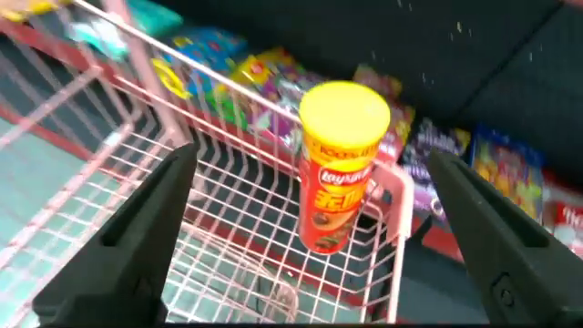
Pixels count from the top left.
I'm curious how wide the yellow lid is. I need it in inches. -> roughly 2.7 inches
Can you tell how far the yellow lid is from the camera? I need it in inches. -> roughly 8.8 inches
